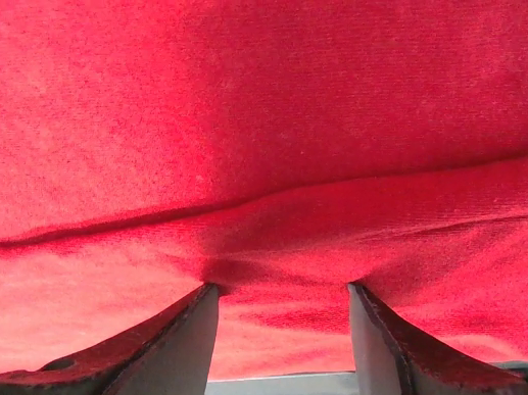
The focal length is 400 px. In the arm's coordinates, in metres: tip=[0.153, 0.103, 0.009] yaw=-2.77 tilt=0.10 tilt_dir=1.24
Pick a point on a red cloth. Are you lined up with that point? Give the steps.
Red cloth: pixel (281, 152)
Where the gripper would land: (282, 292)
Offset right in the picture ~ 0.002 m
Offset up in the picture ~ 0.067 m
Picture right, in the arm's axes = (cos(yaw), sin(yaw)) = (cos(-2.77), sin(-2.77)) = (-0.932, -0.363)
Picture up, in the arm's axes = (-sin(yaw), cos(yaw)) = (0.363, -0.932)
Move = offset right * picture right + offset up * picture up = 0.002 * (-0.932, -0.363) + 0.067 * (0.363, -0.932) = (0.022, -0.063) m
Target = tip + move = (0.153, 0.103) + (0.022, -0.063) = (0.175, 0.040) m
Length of the move = sqrt(0.022**2 + (-0.063)**2) = 0.067 m
Lined up (within 0.02 m)? 0.067 >= 0.02, so no
